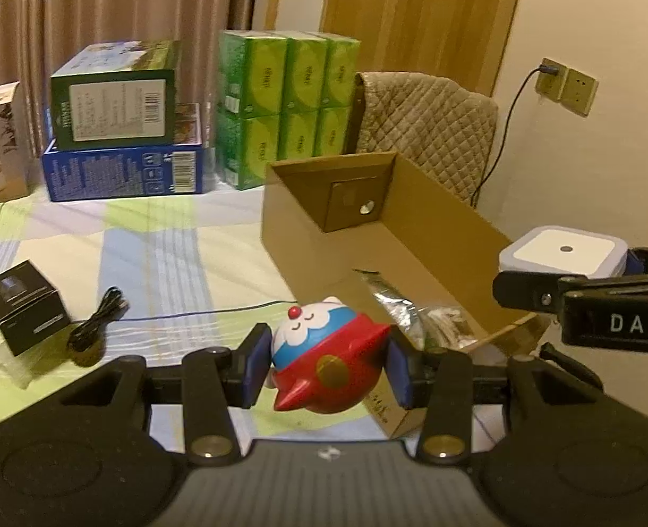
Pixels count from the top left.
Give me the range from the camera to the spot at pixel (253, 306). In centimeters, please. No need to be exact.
From where the picture was taken, the spot at pixel (253, 306) is about 48 cm away.
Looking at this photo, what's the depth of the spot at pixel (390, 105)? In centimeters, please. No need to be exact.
The spot at pixel (390, 105) has a depth from the camera of 80 cm.
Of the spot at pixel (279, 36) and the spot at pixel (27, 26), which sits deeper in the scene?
Seen from the camera, of the spot at pixel (279, 36) and the spot at pixel (27, 26) the further one is the spot at pixel (27, 26).
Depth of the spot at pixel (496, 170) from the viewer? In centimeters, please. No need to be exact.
From the look of it, the spot at pixel (496, 170) is 97 cm from the camera.
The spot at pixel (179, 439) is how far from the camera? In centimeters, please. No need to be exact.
The range from the camera to the spot at pixel (179, 439) is 33 cm.
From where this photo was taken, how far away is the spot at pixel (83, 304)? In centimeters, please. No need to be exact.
The spot at pixel (83, 304) has a depth from the camera of 42 cm.
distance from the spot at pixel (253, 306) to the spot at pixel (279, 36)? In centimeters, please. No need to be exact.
The actual distance between the spot at pixel (253, 306) and the spot at pixel (279, 36) is close to 43 cm.
